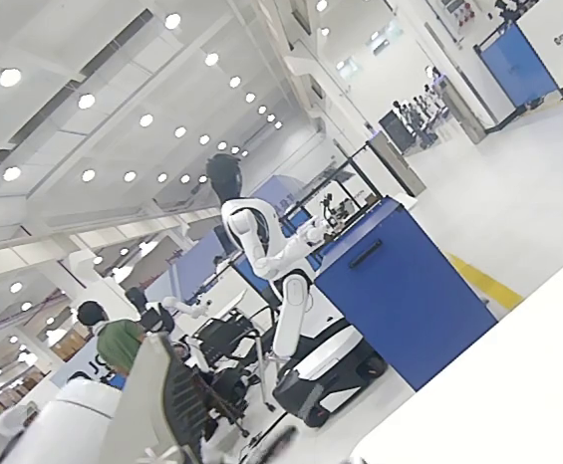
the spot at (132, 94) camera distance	6.842 metres
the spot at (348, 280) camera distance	1.665 metres
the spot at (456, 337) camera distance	1.666 metres
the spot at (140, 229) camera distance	6.780 metres
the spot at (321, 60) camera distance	6.636 metres
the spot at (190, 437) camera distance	0.102 metres
